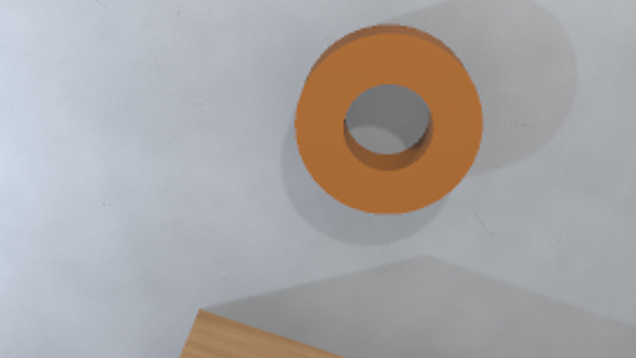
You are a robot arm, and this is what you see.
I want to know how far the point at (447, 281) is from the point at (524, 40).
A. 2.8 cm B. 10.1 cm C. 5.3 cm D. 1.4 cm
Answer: B
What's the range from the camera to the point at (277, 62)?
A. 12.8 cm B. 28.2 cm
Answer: B
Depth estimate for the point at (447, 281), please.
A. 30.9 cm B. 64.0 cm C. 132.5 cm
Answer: A
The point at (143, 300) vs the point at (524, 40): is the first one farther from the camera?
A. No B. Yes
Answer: B
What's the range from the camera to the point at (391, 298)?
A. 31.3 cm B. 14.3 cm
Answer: A
